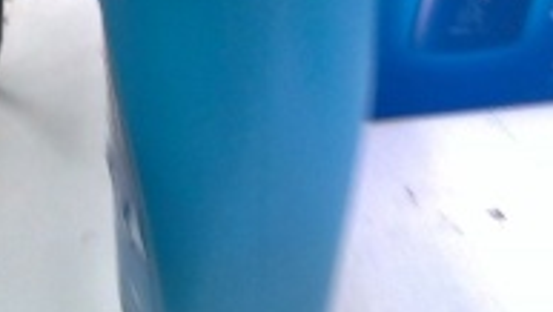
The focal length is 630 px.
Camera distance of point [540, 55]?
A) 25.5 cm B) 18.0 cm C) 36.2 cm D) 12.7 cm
C
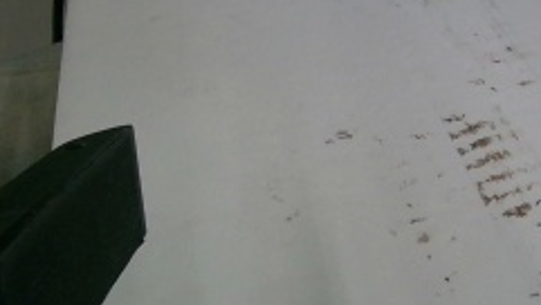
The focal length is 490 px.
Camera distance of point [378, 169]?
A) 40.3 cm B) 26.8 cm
B
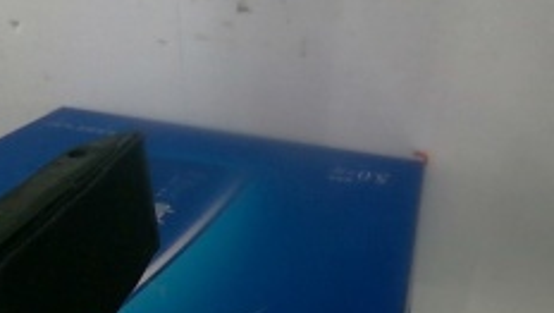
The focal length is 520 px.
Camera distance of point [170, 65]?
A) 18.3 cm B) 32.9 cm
B
